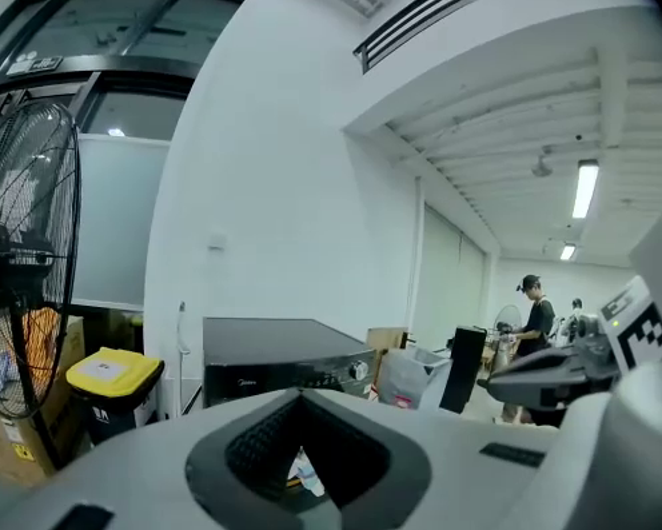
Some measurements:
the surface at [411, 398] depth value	1.49 metres
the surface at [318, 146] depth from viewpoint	1.46 metres
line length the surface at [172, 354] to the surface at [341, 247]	1.36 metres
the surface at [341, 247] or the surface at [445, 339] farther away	The surface at [445, 339]
